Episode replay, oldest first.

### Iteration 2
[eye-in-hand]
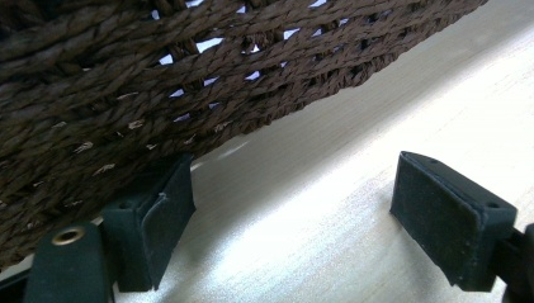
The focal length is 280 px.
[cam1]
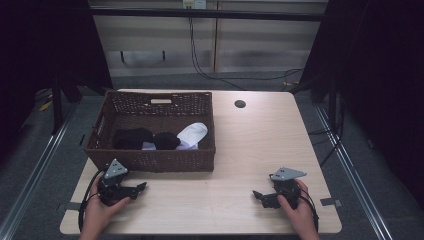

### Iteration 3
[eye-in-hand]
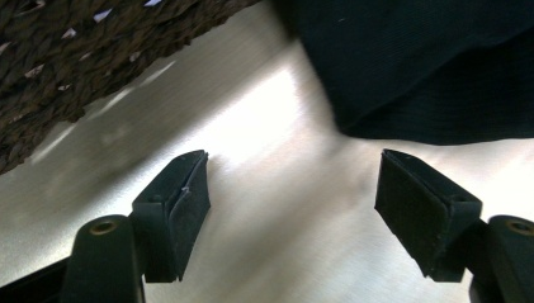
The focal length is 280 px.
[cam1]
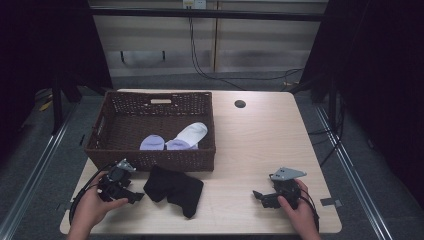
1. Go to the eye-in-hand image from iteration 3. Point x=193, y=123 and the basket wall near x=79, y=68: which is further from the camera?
point x=193, y=123
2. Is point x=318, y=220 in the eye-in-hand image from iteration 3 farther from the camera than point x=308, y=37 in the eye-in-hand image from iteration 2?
yes
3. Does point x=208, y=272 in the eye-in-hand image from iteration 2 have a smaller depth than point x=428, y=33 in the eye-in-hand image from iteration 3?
yes
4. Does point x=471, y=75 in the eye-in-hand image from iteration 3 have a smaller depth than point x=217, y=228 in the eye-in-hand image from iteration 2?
no
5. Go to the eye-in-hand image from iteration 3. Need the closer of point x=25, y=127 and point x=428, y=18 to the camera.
point x=25, y=127
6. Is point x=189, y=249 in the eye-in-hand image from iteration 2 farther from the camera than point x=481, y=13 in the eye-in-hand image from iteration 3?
no
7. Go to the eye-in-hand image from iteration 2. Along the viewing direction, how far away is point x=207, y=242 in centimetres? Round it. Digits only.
9
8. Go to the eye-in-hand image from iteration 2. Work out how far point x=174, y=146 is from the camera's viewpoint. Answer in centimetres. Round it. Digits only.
8
